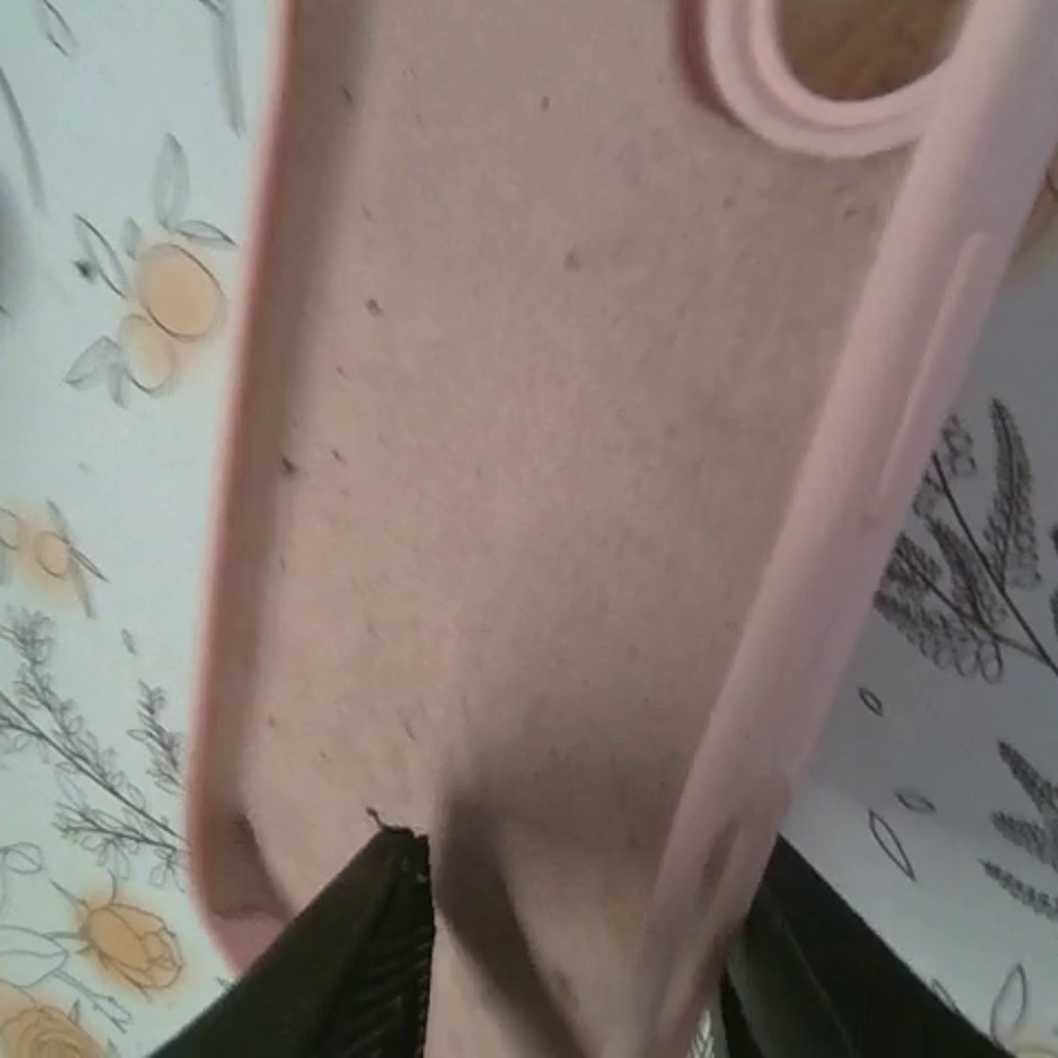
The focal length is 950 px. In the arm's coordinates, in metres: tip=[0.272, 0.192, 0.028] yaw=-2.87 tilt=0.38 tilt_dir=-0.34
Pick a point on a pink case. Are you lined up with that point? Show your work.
Pink case: pixel (503, 441)
Going straight down, the gripper lands at: (584, 864)
Error right in the image ≈ -0.011 m
Error up in the image ≈ 0.043 m
Image right, in the arm's axes = (cos(yaw), sin(yaw)) = (cos(-2.87), sin(-2.87)) = (-0.963, -0.268)
Image up, in the arm's axes = (-sin(yaw), cos(yaw)) = (0.268, -0.963)
Move = error right · image right + error up · image up = -0.011 · (-0.963, -0.268) + 0.043 · (0.268, -0.963) = (0.022, -0.038) m
New position = tip + move = (0.272, 0.192) + (0.022, -0.038) = (0.294, 0.154) m
Length of the move = √(0.022² + (-0.038)²) = 0.044 m
Lined up (within 0.02 m)? 0.044 ≥ 0.02, so no
